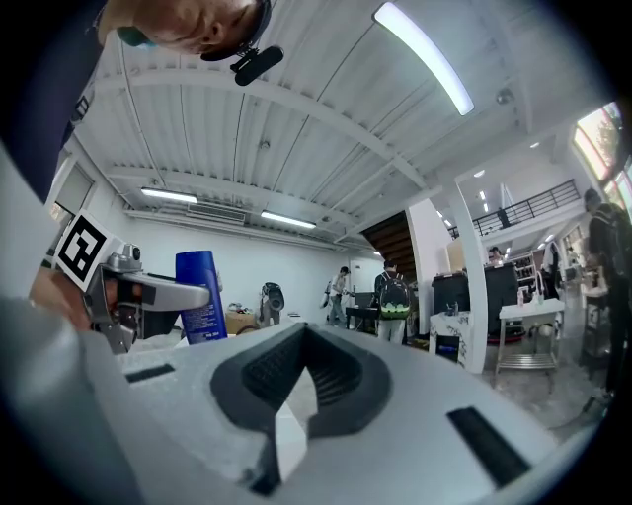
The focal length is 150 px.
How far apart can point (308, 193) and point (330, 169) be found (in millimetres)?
705

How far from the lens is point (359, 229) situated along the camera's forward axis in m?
3.48

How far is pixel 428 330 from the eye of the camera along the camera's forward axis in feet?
6.04

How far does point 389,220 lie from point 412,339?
249.6 cm

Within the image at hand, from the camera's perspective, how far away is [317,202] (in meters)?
2.94

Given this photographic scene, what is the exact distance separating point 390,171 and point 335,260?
3286 mm

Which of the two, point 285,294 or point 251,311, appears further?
point 285,294

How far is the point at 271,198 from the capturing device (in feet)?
8.45

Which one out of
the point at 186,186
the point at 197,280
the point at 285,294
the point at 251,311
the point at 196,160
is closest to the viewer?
the point at 197,280

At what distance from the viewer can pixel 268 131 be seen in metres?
1.49

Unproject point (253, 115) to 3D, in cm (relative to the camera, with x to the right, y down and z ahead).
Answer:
(-59.7, -150.4, 127.0)

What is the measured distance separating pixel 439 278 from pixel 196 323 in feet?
9.12

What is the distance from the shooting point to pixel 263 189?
252.1cm

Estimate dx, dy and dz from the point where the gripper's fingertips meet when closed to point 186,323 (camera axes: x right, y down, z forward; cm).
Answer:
(-14.9, 4.1, 4.3)

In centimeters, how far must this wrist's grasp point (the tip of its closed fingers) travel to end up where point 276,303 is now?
285.6

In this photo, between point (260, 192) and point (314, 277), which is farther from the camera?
point (314, 277)

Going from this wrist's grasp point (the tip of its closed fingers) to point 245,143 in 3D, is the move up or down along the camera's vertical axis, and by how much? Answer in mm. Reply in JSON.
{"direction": "up", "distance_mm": 1457}

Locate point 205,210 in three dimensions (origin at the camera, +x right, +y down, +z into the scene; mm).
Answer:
(-2116, -838, 2727)

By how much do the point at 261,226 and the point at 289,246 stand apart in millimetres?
977

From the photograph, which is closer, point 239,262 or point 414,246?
point 414,246

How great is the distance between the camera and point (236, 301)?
3.30 meters

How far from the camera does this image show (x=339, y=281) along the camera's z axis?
361.9cm

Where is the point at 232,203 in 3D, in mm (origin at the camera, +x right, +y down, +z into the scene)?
(-1585, -1000, 2916)

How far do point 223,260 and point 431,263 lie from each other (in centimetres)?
453.9

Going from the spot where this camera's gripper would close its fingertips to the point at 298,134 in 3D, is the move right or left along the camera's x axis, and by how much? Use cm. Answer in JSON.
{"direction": "left", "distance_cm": 9.3}

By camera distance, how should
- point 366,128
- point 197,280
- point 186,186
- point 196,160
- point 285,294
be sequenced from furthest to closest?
point 285,294
point 186,186
point 196,160
point 366,128
point 197,280

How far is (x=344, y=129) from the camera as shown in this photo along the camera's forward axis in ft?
4.19
